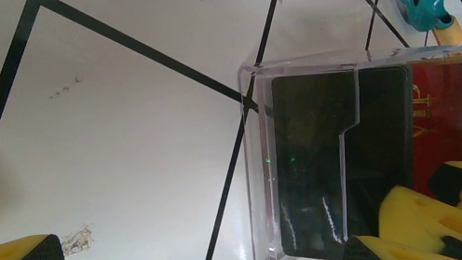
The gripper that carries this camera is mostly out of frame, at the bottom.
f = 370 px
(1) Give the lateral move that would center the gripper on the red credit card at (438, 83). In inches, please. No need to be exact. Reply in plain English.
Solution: Measured left/right from the fingertips, the red credit card at (438, 83) sits 4 inches to the right.
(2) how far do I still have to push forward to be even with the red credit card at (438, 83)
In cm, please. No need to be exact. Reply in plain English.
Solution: The forward offset of the red credit card at (438, 83) from the gripper's fingertips along the tool axis is 10 centimeters.
